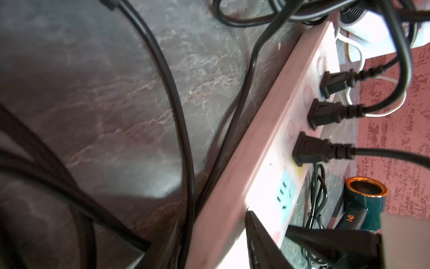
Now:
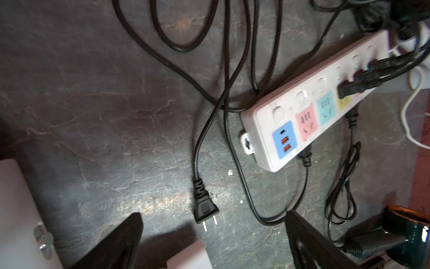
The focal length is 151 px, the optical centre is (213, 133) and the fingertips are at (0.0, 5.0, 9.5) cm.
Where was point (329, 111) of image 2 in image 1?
[289, 195]
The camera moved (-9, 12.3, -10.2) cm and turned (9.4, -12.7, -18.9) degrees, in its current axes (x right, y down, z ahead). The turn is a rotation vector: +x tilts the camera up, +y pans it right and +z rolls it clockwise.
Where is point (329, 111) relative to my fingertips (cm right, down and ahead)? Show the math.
In image 1: (289, 195)
Lens distortion: small
Corrected for the turn = (289, 195) rotated by (-9.4, 12.7, 18.9) degrees = (311, 272)
Parallax in y = 272 - 111 = 161 px
Pixels from centre = 272 - 133 = 139 px
Depth = (focal length * move down - pixels from centre * move ahead) / parallax = (151 * 12.3 - 139 * (-10.2)) / 161 = (1857.3 - (-1417.8)) / 161 = 3275.1 / 161 = 20.3 cm
Right of the camera: about 15.6 cm
Down from the camera: about -2.8 cm
From the fingertips = (right, down, depth) - fingertips = (15.6, -2.8, 20.3) - (0.0, 5.0, 9.5) = (15.6, -7.8, 10.8) cm
Between the fingers? no
